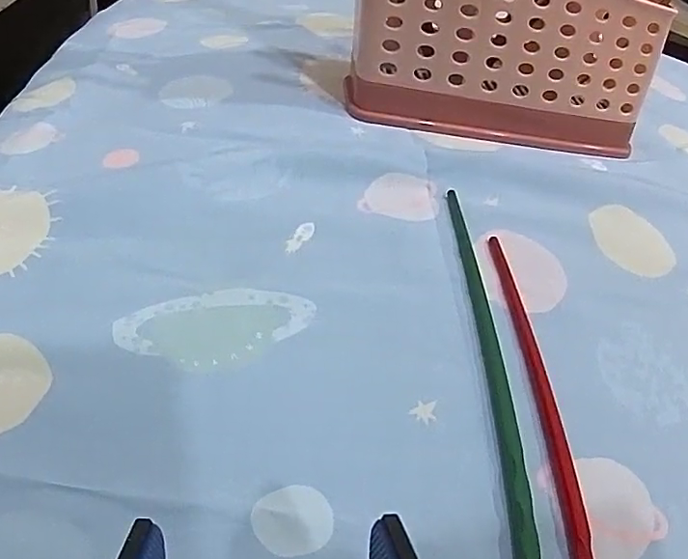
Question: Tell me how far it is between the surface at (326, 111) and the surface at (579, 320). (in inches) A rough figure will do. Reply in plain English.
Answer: The surface at (579, 320) lies at a distance from the surface at (326, 111) of about 7 inches.

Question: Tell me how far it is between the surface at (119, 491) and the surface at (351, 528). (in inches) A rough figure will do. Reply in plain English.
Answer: The surface at (351, 528) lies at a distance from the surface at (119, 491) of about 3 inches.

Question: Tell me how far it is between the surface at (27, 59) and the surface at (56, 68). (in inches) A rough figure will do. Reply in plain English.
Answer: The surface at (56, 68) lies at a distance from the surface at (27, 59) of about 10 inches.

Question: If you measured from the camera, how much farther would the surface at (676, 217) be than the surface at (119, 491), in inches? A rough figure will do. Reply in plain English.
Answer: From the camera, the surface at (676, 217) is more distant than the surface at (119, 491) by 6 inches.

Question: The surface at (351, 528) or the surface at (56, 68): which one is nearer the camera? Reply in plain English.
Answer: From the camera's viewpoint, the closer of the surface at (351, 528) and the surface at (56, 68) is the surface at (351, 528).

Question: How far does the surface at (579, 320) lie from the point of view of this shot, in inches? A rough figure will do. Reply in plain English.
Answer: From the lens, the surface at (579, 320) is about 10 inches away.

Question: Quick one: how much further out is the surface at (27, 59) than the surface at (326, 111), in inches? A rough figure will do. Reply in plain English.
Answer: Subtracting the depth of the surface at (326, 111) from that of the surface at (27, 59) gives 9 inches.

